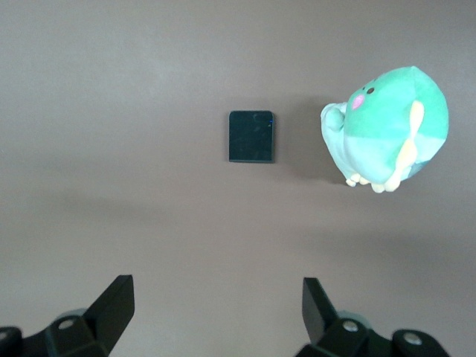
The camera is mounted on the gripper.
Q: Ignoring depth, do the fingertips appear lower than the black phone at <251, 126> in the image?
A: yes
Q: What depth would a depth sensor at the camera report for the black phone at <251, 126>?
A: 0.470 m
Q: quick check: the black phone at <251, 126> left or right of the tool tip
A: right
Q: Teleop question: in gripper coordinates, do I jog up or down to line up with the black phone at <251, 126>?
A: up
